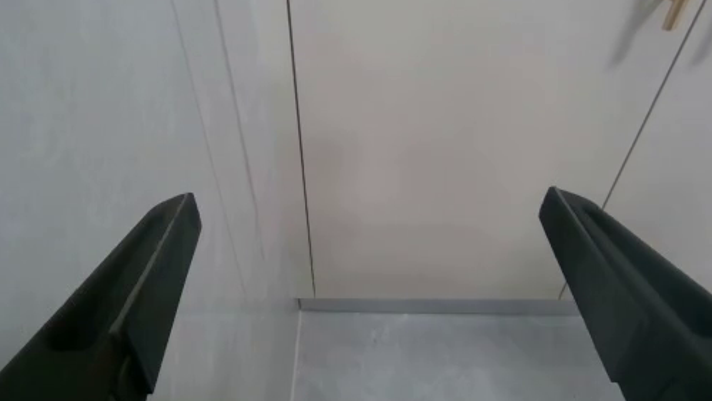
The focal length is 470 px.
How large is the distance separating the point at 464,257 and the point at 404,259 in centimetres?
8.9

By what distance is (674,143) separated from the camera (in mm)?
574

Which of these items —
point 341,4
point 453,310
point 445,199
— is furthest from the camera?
point 453,310

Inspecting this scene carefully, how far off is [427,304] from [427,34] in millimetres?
503

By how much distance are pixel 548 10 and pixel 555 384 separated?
60.0 cm

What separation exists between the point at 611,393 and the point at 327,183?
23.74 inches

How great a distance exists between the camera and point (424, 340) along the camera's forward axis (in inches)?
31.90

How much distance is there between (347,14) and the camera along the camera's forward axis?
0.45 metres

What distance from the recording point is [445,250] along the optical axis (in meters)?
0.68

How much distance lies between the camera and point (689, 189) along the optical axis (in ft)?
2.07

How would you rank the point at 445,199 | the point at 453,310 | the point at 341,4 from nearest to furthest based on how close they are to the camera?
the point at 341,4
the point at 445,199
the point at 453,310

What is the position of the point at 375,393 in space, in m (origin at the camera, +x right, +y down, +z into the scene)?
(0.032, 0.315, 0.741)

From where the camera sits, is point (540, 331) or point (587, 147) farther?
point (540, 331)

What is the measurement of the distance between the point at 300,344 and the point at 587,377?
491 millimetres

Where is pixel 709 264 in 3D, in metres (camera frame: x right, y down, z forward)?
(0.554, 0.102, 0.737)

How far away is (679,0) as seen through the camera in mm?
445

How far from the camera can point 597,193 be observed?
24.16 inches

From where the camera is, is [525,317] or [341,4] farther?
[525,317]

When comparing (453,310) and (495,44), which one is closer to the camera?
(495,44)

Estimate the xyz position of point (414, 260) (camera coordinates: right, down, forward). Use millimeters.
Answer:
(86, 91, 695)

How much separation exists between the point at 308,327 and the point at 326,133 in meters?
0.41

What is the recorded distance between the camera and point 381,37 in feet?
1.53

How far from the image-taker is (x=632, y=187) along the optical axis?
61.8cm
